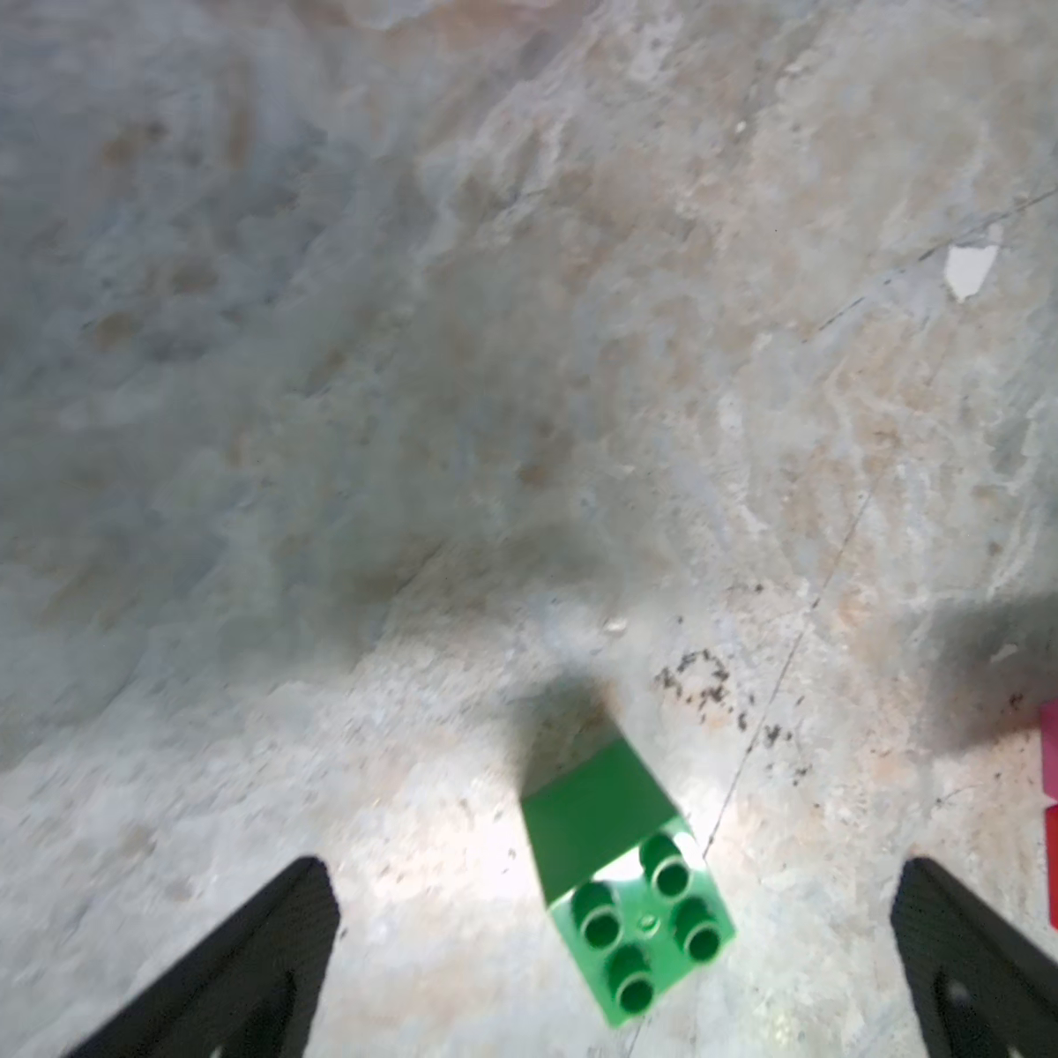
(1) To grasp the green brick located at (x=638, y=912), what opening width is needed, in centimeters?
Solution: ~3 cm.
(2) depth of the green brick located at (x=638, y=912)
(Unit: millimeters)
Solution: ~121 mm.
